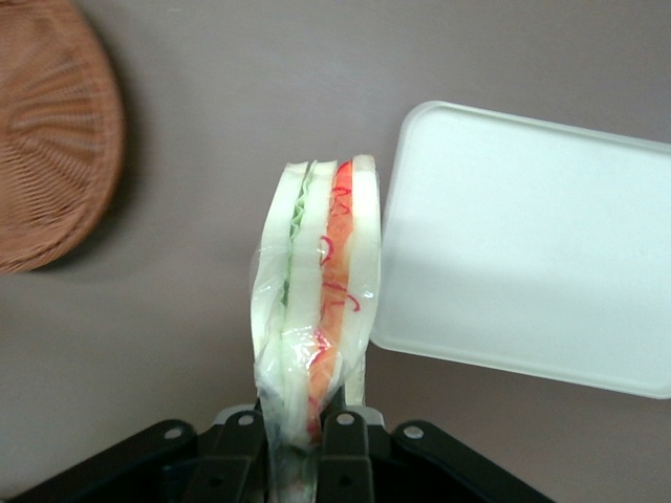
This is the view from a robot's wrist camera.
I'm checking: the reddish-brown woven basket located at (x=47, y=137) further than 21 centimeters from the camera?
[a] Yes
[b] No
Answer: a
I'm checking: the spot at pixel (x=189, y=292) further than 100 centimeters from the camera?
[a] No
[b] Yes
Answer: a
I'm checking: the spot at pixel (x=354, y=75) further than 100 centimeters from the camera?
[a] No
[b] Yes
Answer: a
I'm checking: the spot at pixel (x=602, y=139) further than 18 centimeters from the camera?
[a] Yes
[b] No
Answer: a
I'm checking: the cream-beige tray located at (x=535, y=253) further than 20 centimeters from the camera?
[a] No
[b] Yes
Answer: b
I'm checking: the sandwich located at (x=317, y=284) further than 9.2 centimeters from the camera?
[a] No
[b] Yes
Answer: b
